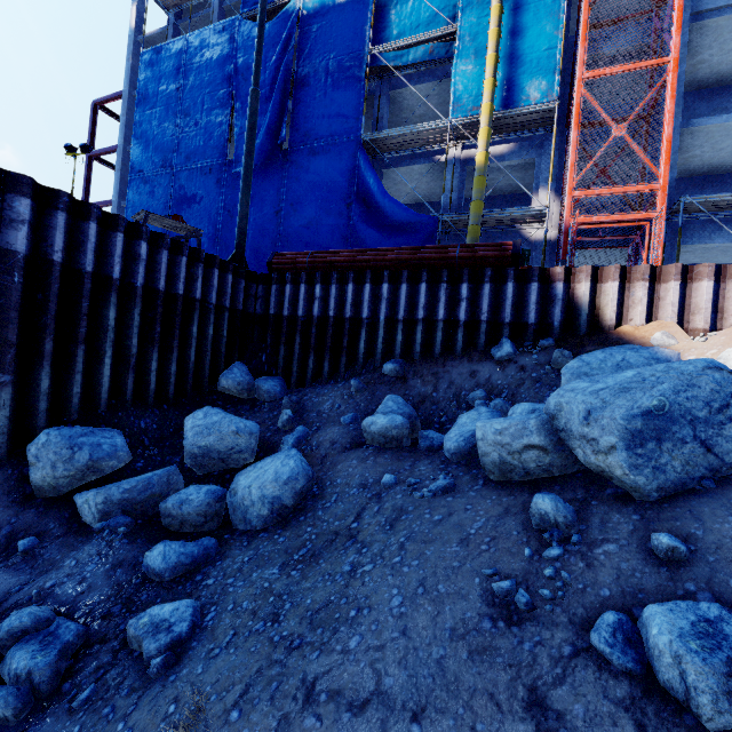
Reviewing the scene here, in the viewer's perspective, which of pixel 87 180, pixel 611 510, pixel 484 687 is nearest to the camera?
pixel 484 687

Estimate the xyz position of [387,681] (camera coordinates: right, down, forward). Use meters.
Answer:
(0.14, 2.10, 2.44)

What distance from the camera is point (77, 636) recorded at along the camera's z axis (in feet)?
12.1

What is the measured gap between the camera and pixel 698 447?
3086 millimetres

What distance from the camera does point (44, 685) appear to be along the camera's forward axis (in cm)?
330

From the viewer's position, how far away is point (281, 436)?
750 cm

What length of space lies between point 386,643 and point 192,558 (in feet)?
10.0

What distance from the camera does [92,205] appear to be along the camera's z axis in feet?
22.1

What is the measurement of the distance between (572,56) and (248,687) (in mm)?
21874

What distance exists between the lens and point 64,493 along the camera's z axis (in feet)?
19.1

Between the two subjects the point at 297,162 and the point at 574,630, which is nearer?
the point at 574,630

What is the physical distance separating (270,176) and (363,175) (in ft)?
17.8

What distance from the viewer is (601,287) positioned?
25.2 ft

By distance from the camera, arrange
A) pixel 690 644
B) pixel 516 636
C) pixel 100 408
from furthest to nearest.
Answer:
pixel 100 408 → pixel 516 636 → pixel 690 644

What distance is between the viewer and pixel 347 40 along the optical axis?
17.2m

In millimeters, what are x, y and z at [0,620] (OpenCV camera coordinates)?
(-3906, 2720, 3912)

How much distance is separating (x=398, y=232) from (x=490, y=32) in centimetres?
812

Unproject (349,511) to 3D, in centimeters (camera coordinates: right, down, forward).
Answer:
(-21, 188, 473)

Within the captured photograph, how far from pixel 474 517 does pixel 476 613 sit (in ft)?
3.67

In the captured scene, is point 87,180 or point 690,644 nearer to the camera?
point 690,644

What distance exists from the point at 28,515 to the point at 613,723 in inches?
284

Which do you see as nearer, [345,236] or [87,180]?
[345,236]

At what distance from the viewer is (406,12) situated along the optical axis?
16656 mm
